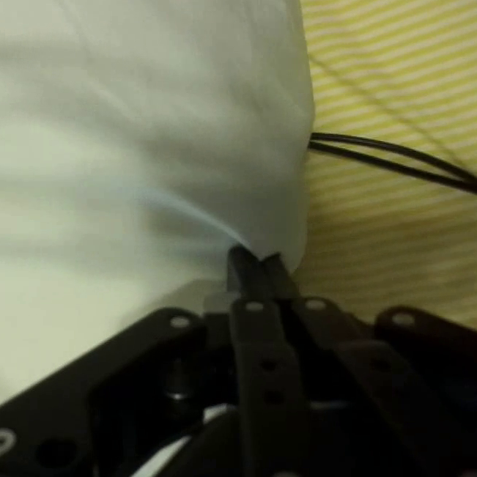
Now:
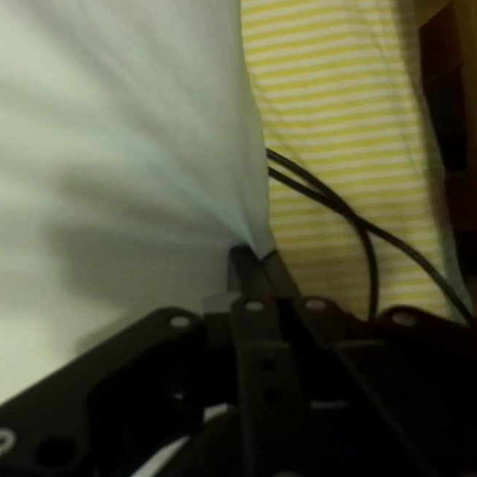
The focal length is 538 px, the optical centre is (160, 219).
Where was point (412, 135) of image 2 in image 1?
out of view
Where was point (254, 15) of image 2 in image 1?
[381, 15]
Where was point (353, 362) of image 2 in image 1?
on the gripper
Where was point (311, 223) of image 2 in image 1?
[469, 211]
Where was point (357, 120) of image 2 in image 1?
out of view
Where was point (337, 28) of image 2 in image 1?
[468, 13]
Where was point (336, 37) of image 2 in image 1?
[469, 21]
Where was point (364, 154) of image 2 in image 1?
out of view
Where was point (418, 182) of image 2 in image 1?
out of view
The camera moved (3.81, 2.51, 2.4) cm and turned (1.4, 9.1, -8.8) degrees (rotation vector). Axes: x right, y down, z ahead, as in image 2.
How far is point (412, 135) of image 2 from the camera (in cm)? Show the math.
Match in image 1: out of view, so can't triangulate
Depth ≈ 30.8 cm
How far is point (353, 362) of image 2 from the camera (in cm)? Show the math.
Match in image 1: it moves with the camera, so can't triangulate
Depth ≈ 9.9 cm
